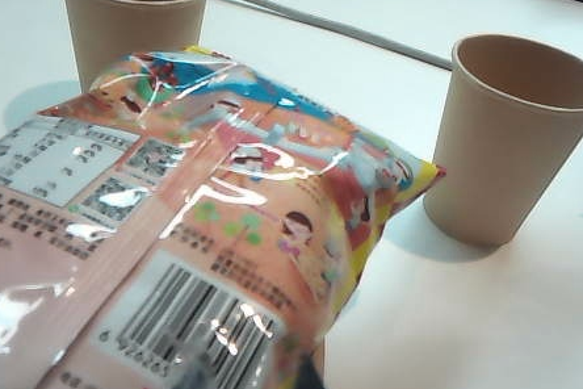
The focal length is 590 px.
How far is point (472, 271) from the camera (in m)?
0.30
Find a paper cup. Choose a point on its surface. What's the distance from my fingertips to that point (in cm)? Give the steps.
Where the fingertips would meet: pixel (252, 376), depth ≈ 9.5 cm
Paper cup: pixel (523, 101), depth ≈ 25.5 cm
Ahead = object depth - fingertip depth = 25.5 - 9.5 = 16.0 cm
Right of the fingertips ≈ 10.0 cm
Down from the fingertips ≈ -5.3 cm
Total distance = √(ahead² + right² + down²) = √(16.0² + 10.0² + (-5.3)²) = 19.6 cm
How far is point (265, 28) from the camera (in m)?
0.48
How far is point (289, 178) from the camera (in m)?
0.17
